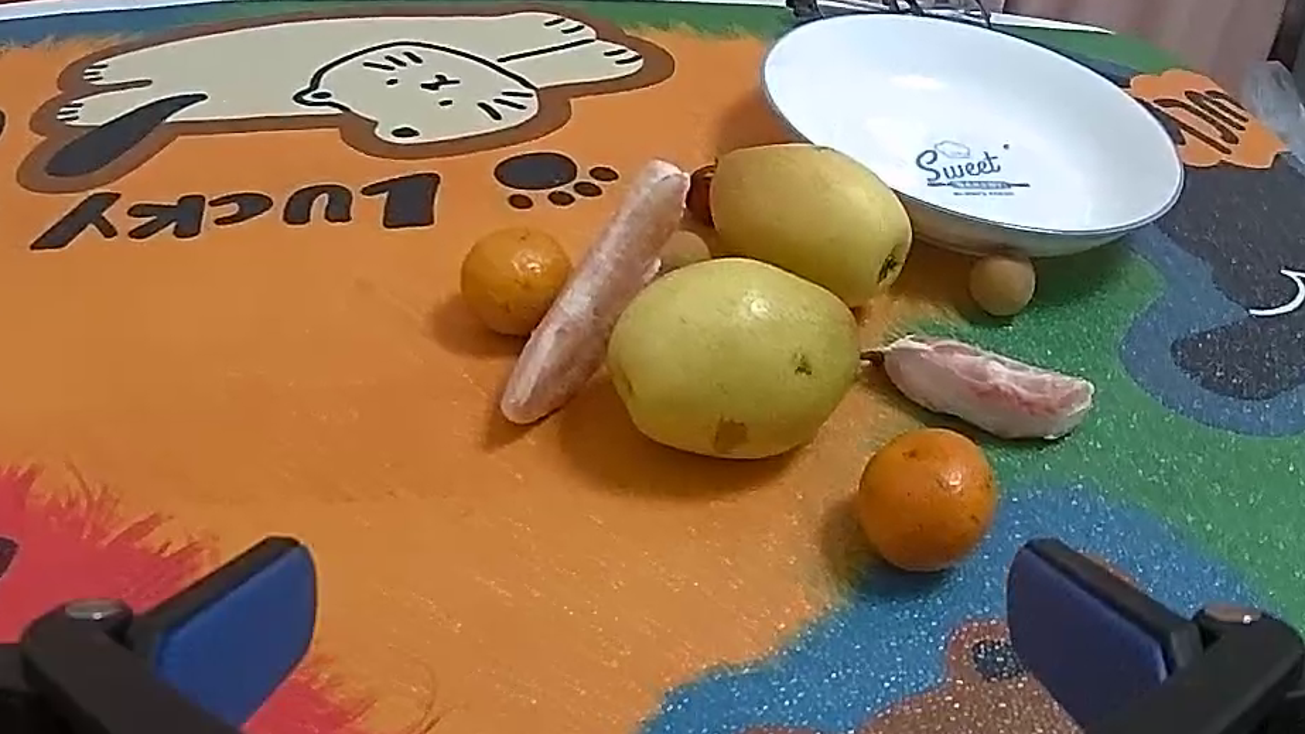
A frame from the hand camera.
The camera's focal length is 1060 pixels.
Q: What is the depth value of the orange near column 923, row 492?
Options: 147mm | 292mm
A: 292mm
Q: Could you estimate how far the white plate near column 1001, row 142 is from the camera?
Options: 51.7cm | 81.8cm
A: 51.7cm
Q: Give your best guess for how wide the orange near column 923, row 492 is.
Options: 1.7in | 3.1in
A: 1.7in
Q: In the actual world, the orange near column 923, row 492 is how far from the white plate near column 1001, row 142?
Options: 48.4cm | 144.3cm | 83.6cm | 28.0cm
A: 28.0cm
